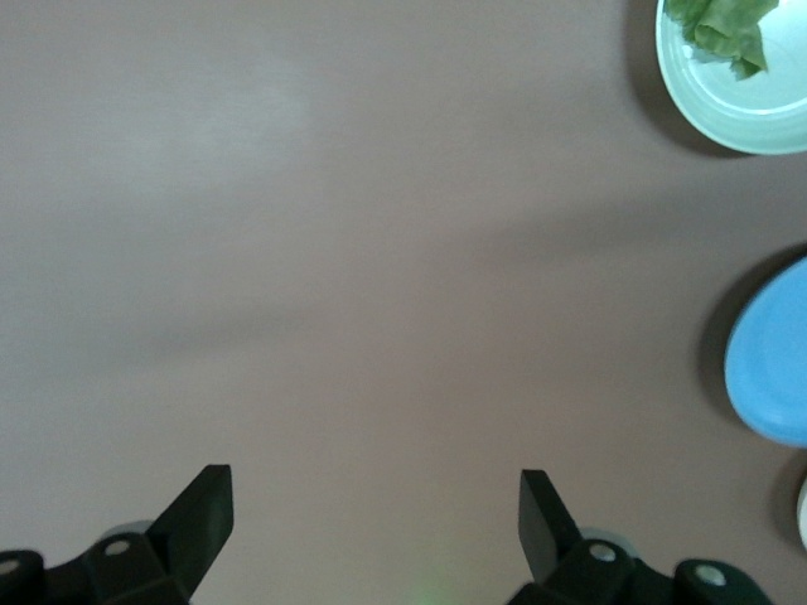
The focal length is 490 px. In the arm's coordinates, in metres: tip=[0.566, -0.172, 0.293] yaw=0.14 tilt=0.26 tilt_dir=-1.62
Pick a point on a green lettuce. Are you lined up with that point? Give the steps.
Green lettuce: pixel (721, 25)
Spot straight below the gripper: (410, 271)
Gap right in the image ≈ 0.226 m
Gap up in the image ≈ 0.184 m
Image right, in the arm's axes = (cos(yaw), sin(yaw)) = (cos(0.14), sin(0.14)) = (0.990, 0.140)
Image up, in the arm's axes = (-sin(yaw), cos(yaw)) = (-0.140, 0.990)
Move = gap right × image right + gap up × image up = 0.226 × (0.990, 0.140) + 0.184 × (-0.140, 0.990) = (0.198, 0.214) m
New position = tip + move = (0.566, -0.172) + (0.198, 0.214) = (0.764, 0.042) m
Length of the move = √(0.198² + 0.214²) = 0.292 m
Lined up (within 0.02 m)? 0.292 ≥ 0.02, so no
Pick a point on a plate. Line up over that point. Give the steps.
Plate: pixel (766, 352)
Spot straight below the gripper: (410, 271)
Gap right in the image ≈ 0.308 m
Gap up in the image ≈ -0.068 m
Image right, in the arm's axes = (cos(yaw), sin(yaw)) = (cos(0.14), sin(0.14)) = (0.990, 0.140)
Image up, in the arm's axes = (-sin(yaw), cos(yaw)) = (-0.140, 0.990)
Move = gap right × image right + gap up × image up = 0.308 × (0.990, 0.140) + (-0.068) × (-0.140, 0.990) = (0.314, -0.024) m
New position = tip + move = (0.566, -0.172) + (0.314, -0.024) = (0.880, -0.196) m
Length of the move = √(0.314² + (-0.024)²) = 0.315 m
Lined up before moving (within 0.02 m)? 0.315 ≥ 0.02, so no
